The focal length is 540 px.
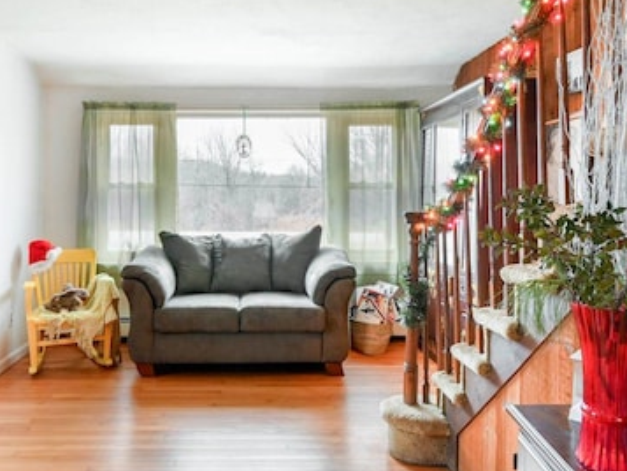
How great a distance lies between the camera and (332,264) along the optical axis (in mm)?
4050

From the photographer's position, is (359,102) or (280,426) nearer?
(280,426)

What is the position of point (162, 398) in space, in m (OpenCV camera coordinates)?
(-0.95, 1.01, 3.32)

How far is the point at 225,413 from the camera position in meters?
3.13

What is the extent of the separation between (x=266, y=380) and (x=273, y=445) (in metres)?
1.00

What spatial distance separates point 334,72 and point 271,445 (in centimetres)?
318

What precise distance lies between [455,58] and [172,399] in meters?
3.40

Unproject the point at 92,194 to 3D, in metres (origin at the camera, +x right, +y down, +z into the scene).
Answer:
(-1.96, -0.36, 4.52)

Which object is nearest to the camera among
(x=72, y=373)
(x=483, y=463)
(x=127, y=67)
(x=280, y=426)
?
(x=483, y=463)

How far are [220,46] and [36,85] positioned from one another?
67.8 inches

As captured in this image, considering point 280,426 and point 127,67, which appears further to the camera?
point 127,67

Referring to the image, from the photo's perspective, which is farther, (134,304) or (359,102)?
(359,102)

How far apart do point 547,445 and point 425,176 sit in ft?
12.5

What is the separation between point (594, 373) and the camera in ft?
3.89

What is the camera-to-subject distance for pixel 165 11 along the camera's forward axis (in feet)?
10.1

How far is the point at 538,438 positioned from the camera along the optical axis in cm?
136

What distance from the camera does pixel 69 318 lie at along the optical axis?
3577 mm

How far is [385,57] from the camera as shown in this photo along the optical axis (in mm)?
4401

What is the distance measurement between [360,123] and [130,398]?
3044mm

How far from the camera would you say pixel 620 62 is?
1225mm

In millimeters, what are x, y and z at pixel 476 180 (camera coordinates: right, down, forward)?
(651, -235, 2382)

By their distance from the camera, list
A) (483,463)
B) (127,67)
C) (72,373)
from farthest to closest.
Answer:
(127,67) > (72,373) > (483,463)

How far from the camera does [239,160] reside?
4911 mm
